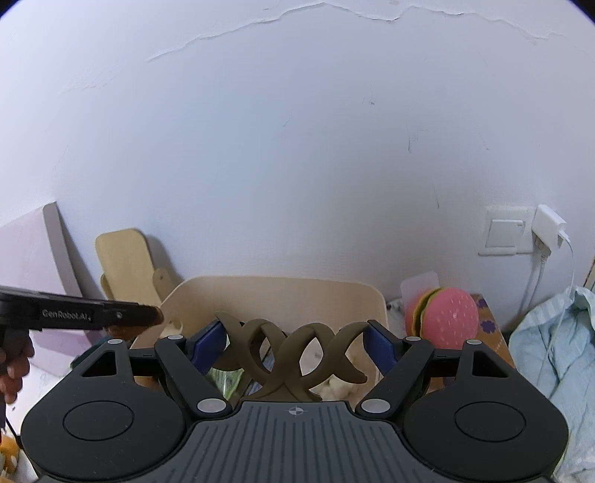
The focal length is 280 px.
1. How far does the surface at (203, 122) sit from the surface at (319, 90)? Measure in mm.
155 mm.
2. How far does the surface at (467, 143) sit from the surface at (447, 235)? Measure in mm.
141 mm.
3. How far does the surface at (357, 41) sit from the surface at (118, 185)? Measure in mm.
414 mm.
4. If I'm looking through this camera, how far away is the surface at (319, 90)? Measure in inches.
11.2 in.
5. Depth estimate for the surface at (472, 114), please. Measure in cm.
26.6 cm.
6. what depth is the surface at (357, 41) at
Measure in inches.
9.5 in.
